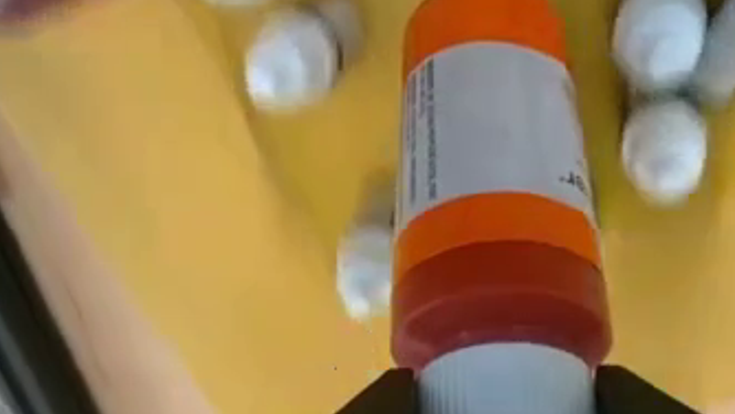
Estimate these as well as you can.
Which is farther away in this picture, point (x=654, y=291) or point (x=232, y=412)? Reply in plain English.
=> In this photo, of point (x=654, y=291) and point (x=232, y=412), the more distant one is point (x=232, y=412).
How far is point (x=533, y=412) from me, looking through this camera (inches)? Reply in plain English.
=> Measured from the camera, point (x=533, y=412) is 3.4 in away.
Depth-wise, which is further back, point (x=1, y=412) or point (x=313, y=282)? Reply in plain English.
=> Between point (x=1, y=412) and point (x=313, y=282), the greater distance from the camera belongs to point (x=1, y=412).
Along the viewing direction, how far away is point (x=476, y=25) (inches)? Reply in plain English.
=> Judging by eye, point (x=476, y=25) is 5.2 in from the camera.
